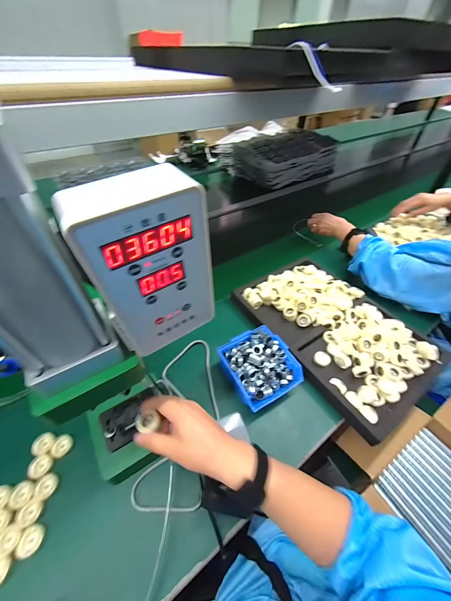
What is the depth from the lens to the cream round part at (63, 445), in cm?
41.3
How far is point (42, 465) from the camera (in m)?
0.39
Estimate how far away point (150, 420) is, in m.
0.33
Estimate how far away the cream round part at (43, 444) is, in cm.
41.1
